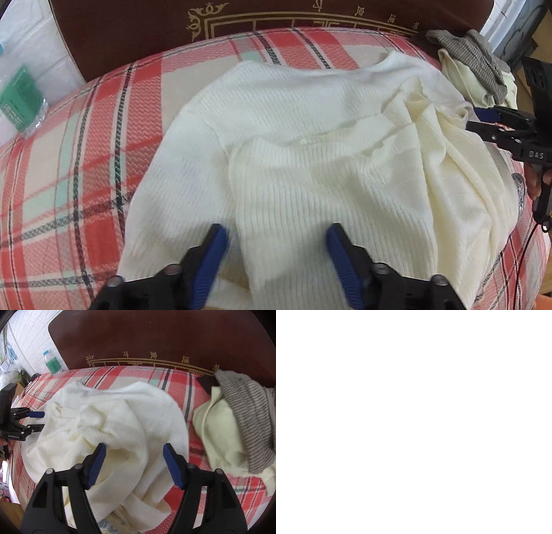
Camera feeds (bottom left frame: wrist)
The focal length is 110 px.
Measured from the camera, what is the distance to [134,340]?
19.8 centimetres

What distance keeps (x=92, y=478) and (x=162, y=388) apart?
0.18 metres

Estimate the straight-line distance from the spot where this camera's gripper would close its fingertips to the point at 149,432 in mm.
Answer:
27

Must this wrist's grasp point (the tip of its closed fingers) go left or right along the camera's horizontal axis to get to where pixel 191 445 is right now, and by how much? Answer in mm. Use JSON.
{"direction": "right", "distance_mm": 77}

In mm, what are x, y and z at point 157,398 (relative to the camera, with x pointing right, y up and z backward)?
(35, 30, -157)

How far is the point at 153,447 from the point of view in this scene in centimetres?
12.8

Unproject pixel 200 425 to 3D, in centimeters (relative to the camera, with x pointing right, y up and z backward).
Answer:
(8.3, -0.9, -11.3)

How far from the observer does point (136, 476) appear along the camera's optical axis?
0.10m

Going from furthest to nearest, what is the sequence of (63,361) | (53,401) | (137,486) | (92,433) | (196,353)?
(63,361) > (53,401) > (196,353) > (92,433) > (137,486)

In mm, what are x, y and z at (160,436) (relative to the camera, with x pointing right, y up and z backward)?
(35, -23, -134)

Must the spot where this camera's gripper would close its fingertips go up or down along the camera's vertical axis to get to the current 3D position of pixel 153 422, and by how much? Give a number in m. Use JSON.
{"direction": "up", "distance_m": 0.031}

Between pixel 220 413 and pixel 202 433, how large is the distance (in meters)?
0.03

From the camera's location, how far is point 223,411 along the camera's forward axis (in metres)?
0.10

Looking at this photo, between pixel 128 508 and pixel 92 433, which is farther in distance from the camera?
pixel 92 433

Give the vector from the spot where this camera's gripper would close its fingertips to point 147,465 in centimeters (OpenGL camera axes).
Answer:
(1.5, -2.0, 1.2)

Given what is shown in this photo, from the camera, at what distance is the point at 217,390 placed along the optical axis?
11.7 cm

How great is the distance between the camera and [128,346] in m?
0.22

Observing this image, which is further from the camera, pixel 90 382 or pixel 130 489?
pixel 90 382

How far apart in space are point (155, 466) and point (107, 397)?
13.4cm

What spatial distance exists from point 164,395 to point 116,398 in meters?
0.08

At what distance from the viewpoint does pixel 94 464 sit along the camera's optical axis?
0.08 metres

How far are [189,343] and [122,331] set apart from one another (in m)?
0.15

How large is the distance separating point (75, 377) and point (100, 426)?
0.857ft

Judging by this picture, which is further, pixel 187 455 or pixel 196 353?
pixel 196 353

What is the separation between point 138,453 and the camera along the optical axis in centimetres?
11.7

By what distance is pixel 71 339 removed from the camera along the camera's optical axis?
0.767 feet

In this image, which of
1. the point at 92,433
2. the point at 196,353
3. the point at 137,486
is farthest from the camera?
the point at 196,353
